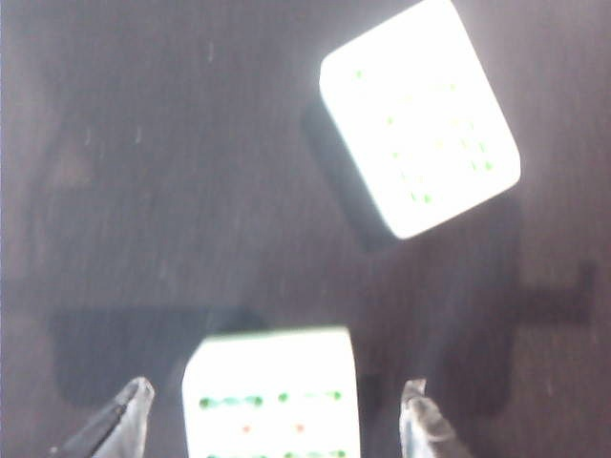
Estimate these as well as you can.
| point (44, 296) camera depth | 13.1 centimetres. |
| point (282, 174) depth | 12.5 centimetres. |
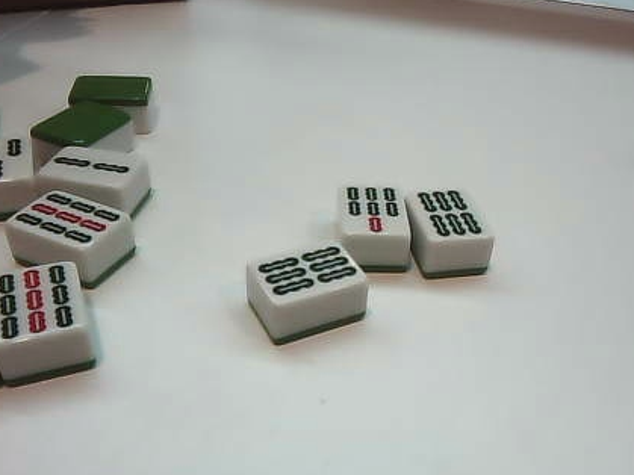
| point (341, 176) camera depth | 40.0 centimetres. |
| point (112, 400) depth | 25.8 centimetres. |
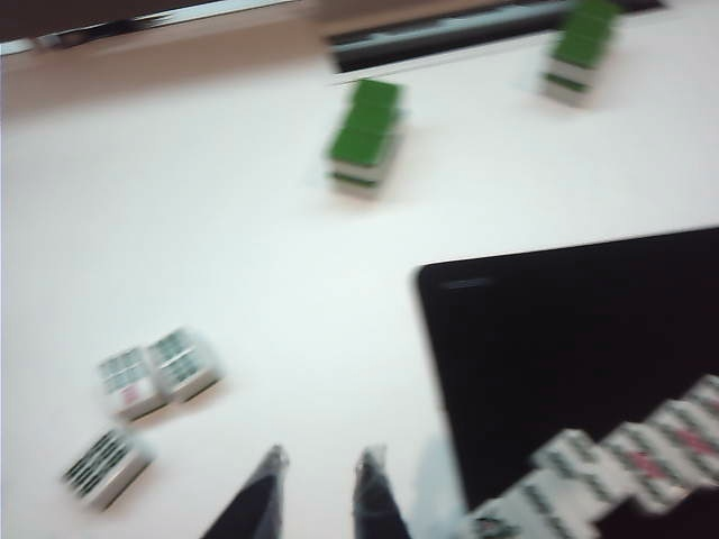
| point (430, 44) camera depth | 56.4 centimetres. |
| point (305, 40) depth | 58.0 centimetres. |
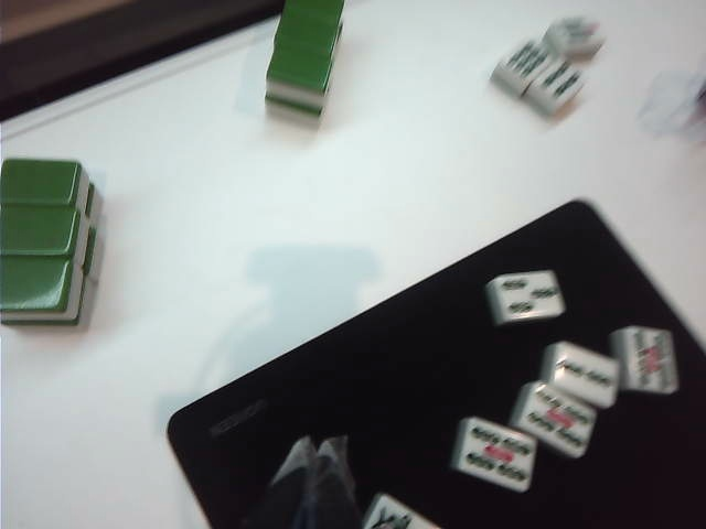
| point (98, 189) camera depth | 35.9 centimetres. |
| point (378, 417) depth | 32.6 centimetres. |
